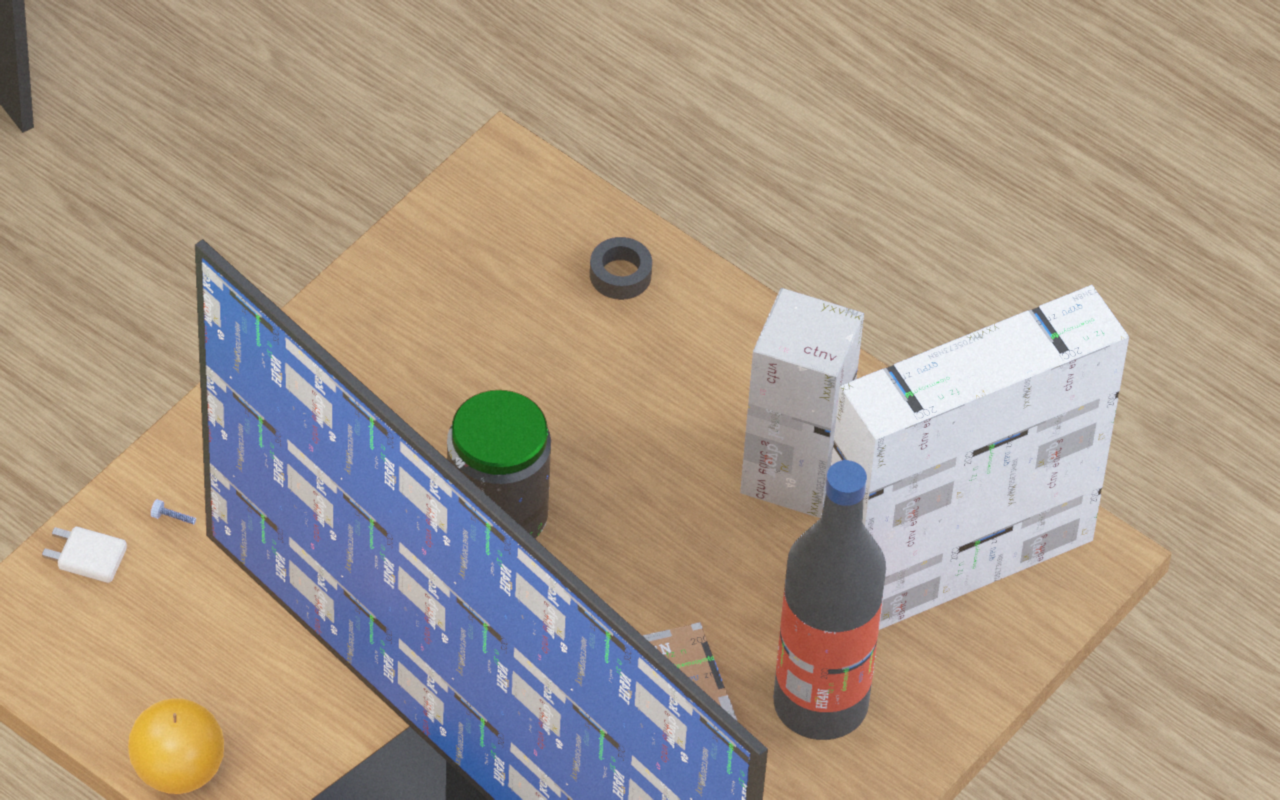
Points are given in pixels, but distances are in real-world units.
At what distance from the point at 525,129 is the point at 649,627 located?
1.710 feet

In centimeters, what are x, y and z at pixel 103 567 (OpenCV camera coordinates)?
(-42.7, 13.3, 448.1)

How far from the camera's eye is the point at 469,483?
3.97 meters

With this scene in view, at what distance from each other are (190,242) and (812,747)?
5.255 feet

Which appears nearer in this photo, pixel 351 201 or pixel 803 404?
pixel 803 404

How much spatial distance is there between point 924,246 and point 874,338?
0.13 meters

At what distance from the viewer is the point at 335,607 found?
4.26m

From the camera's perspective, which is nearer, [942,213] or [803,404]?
[803,404]

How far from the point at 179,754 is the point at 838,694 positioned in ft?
1.68

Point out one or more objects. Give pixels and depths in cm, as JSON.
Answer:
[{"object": "jar", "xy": [505, 453], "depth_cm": 443.1}]

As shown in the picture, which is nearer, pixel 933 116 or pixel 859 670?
pixel 859 670

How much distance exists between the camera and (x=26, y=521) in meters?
5.62

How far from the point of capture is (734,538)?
14.888 ft

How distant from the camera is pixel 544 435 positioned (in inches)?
174.95

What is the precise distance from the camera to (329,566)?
4229 millimetres

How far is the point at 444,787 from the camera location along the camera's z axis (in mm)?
4373

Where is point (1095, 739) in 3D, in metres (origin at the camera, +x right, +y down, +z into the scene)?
(0.446, 0.333, 5.512)

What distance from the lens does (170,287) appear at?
19.037ft
